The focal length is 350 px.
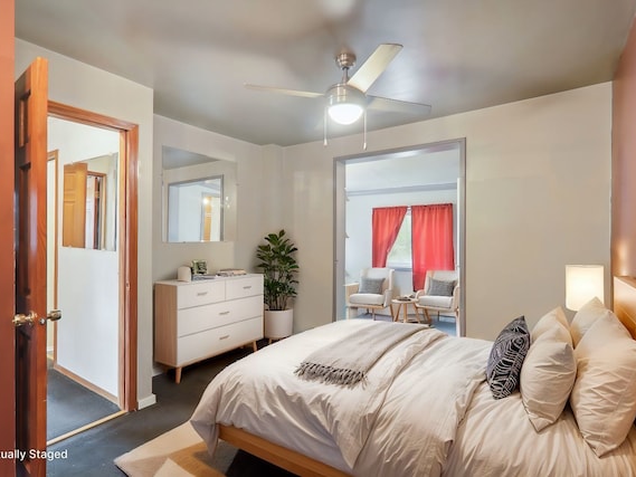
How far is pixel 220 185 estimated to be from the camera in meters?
4.09

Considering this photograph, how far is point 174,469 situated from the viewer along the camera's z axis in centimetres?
202

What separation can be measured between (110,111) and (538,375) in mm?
3087

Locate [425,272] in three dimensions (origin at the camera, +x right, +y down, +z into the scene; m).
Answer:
(2.04, 0.64, 6.57)

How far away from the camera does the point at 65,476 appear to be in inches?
77.3

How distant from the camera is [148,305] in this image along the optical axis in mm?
2854

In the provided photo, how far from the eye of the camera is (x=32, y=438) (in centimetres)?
142

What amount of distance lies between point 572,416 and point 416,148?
2.78 m

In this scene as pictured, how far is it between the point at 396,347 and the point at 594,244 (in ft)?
6.49

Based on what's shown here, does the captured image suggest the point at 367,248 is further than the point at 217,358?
Yes

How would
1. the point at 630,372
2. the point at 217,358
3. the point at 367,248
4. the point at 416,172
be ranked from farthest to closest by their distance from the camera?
the point at 367,248 > the point at 416,172 > the point at 217,358 > the point at 630,372

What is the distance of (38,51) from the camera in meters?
2.21

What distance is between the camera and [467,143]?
3.35 metres

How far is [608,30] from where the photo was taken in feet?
6.56

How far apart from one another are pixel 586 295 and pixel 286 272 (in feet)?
10.1

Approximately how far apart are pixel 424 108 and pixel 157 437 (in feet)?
9.52

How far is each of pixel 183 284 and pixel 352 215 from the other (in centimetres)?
483

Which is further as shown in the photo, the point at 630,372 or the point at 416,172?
the point at 416,172

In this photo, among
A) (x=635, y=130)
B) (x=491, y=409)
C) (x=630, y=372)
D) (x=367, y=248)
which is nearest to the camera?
(x=630, y=372)

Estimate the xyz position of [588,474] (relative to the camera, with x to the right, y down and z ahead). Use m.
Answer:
(0.90, 0.79, 1.14)

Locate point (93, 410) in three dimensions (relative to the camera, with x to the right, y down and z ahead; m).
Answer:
(-1.74, 1.33, 2.72)

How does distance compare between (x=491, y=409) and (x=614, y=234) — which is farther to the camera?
(x=614, y=234)

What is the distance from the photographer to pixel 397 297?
20.5 ft
